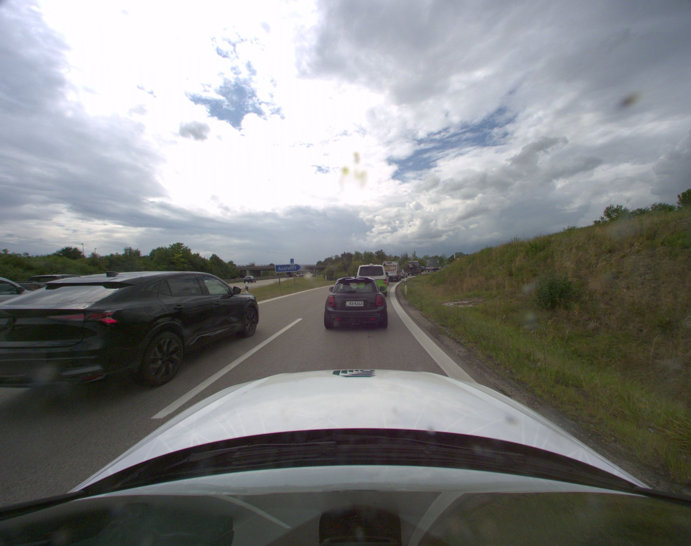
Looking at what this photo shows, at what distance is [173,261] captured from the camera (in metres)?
70.6

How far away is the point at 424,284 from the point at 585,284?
65.2 feet

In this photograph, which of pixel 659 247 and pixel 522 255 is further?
pixel 522 255

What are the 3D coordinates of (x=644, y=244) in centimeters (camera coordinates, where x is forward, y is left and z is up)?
(791, -901, 83)

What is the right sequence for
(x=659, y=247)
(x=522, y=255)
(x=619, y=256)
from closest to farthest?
(x=659, y=247), (x=619, y=256), (x=522, y=255)

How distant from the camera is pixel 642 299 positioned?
597cm

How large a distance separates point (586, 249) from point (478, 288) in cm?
473

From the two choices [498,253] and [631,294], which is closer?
[631,294]

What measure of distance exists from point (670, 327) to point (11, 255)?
66294 millimetres

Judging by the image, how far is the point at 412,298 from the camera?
1227cm

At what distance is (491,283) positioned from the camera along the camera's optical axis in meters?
13.3

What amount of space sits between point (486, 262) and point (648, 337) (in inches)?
514

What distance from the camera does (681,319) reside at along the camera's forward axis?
517 centimetres

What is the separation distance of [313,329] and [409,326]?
262 cm

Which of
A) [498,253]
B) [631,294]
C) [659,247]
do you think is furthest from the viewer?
[498,253]

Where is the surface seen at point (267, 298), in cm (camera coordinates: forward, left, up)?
(1570, 502, -160)

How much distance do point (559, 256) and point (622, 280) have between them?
3961 mm

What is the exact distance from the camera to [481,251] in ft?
74.9

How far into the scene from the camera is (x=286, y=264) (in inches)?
1293

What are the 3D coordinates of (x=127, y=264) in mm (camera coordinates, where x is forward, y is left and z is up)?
(55223, 47724, 1460)

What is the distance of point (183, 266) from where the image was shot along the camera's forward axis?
2887 inches

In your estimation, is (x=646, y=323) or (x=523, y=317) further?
(x=523, y=317)

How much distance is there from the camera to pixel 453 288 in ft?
59.6
